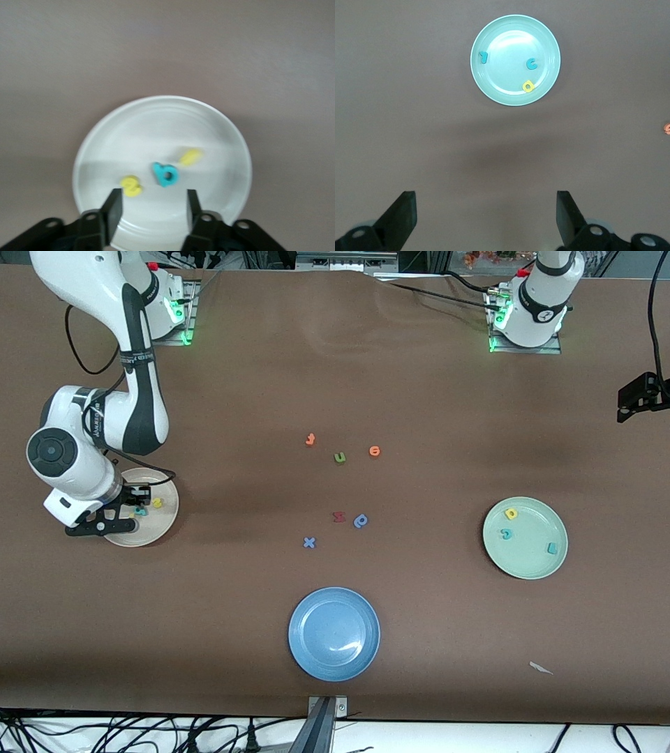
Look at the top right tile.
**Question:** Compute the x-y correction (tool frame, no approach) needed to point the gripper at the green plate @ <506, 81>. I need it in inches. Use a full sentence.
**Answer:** To aim the arm at the green plate @ <506, 81>, jog it 0.8 inches to the right and 3.3 inches up.

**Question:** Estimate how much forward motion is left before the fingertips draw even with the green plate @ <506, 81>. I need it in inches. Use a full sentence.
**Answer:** Along where the gripper points, the separation between its tips and the green plate @ <506, 81> is 15.5 inches.

